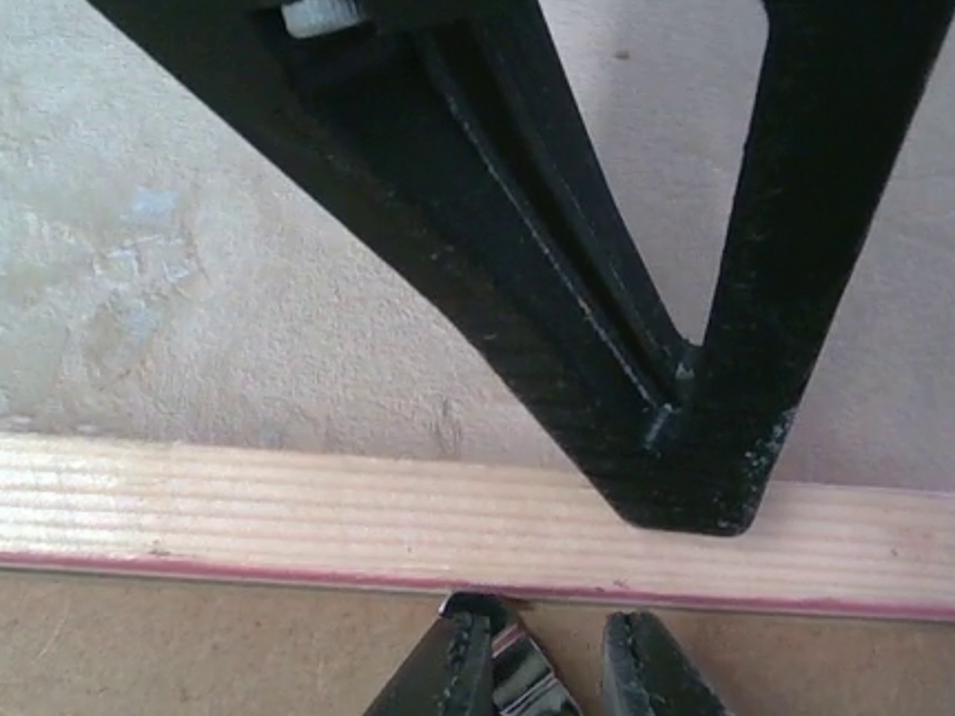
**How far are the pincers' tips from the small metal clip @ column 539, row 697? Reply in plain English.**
Straight-line range from the fingertips to the small metal clip @ column 539, row 697: 7 millimeters.

